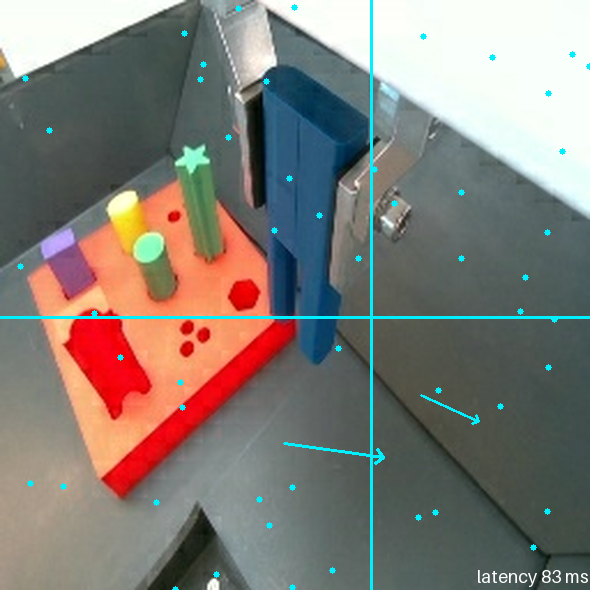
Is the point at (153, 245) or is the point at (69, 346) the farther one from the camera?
The point at (153, 245)
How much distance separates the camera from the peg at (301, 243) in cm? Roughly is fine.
Around 14 cm
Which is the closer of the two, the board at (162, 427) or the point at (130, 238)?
The board at (162, 427)
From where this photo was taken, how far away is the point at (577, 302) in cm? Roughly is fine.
Around 30 cm
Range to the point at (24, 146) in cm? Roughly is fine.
Around 47 cm
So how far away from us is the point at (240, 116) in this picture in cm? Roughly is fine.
Around 13 cm
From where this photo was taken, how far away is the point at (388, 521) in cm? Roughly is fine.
Around 34 cm
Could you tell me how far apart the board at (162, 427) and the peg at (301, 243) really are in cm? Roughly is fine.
Around 26 cm
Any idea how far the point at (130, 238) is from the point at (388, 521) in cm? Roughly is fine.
Around 36 cm
